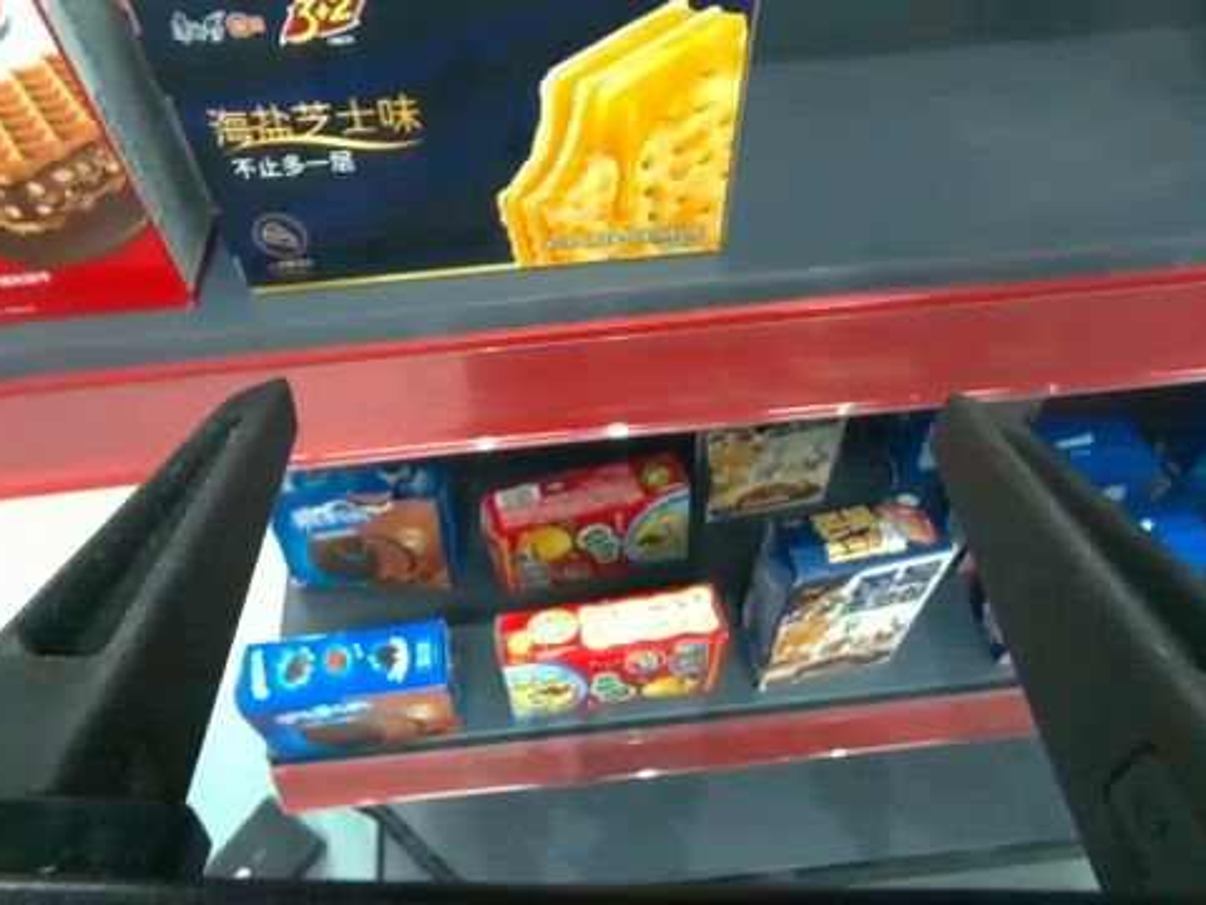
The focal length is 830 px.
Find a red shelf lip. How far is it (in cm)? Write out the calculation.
Pixel: (790, 360)
Opposite edges: (593, 321), (604, 437)
Apparent size = sqrt((604 - 593)^2 + (437 - 321)^2) = 117 px
Physical size: about 4.0 cm
Distance from the camera = focal length * physical size / apparent size = 830 * 4.0 / 117 = 28.4 cm
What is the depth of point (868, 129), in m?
0.315
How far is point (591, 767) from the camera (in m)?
0.592
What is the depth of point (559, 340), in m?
0.261
